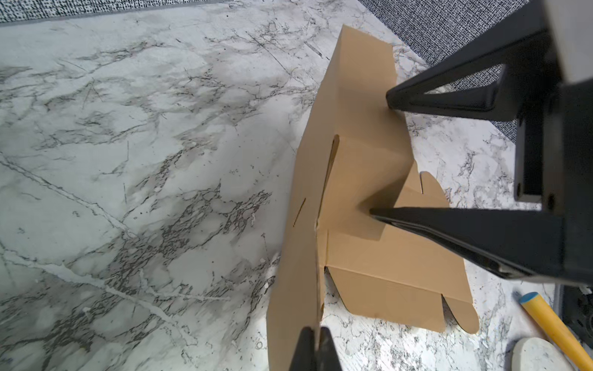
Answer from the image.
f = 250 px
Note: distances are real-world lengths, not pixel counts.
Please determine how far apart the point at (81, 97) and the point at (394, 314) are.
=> 15.6 inches
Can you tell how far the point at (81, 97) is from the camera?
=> 11.4 inches
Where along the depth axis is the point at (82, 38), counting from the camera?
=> 13.0 inches
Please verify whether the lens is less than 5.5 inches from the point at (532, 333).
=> no
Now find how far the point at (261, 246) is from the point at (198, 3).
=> 16.5 inches
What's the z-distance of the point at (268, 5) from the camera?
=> 20.0 inches
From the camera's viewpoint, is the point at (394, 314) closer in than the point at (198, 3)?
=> yes
